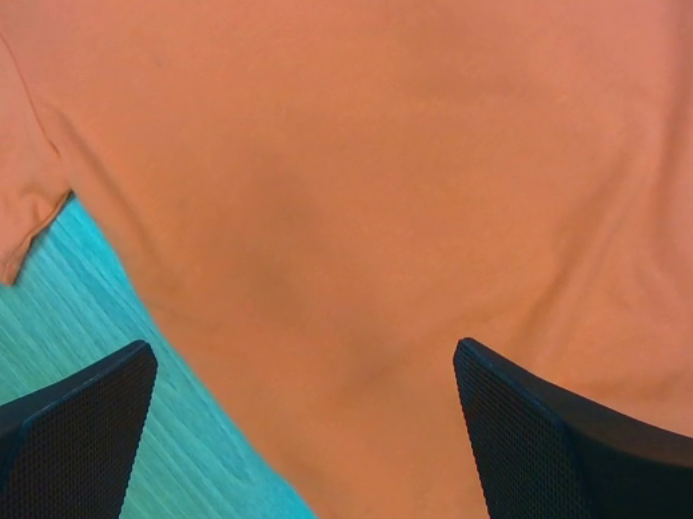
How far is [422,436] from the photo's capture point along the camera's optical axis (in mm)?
284

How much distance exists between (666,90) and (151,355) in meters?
0.282

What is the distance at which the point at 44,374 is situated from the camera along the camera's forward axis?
0.942 feet

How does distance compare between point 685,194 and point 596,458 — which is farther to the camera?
point 685,194

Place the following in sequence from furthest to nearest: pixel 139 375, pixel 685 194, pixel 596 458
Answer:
pixel 685 194 → pixel 139 375 → pixel 596 458

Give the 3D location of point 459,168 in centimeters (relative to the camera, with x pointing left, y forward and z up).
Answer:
(-5.9, 28.2, 4.7)

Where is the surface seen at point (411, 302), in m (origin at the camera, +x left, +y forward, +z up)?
(-0.035, 0.284, -0.023)

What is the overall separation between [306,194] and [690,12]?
216 mm

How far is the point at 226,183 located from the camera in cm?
28.4

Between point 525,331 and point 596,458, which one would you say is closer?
point 596,458

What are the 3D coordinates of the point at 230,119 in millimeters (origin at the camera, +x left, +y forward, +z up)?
(62, 283, 75)

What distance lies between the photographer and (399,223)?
0.930 feet

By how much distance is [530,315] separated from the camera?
28.3cm

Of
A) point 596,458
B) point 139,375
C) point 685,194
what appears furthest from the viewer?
point 685,194

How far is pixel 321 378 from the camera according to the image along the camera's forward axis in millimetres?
285

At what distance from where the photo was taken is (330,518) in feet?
0.937

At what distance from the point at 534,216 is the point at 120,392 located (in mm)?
228

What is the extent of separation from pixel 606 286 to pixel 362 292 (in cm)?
12.8

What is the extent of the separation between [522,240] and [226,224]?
158mm

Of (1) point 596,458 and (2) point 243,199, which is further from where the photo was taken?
(2) point 243,199

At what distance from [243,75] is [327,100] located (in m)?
0.047

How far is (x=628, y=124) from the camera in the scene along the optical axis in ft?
0.924

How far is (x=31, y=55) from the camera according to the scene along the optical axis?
0.283m
